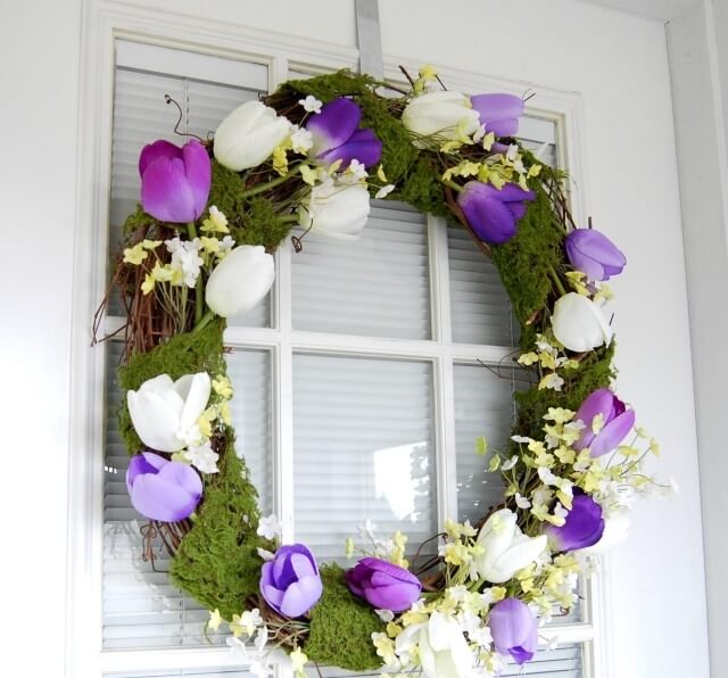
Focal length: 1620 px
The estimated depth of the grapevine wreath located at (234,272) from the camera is 1.28 m.
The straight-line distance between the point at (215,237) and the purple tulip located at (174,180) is 0.06 m.
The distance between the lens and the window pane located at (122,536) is 1.34 m.
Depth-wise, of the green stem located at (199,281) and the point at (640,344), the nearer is the green stem located at (199,281).
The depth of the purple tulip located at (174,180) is 1.27 m.
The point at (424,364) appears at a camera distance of 1.50 m.
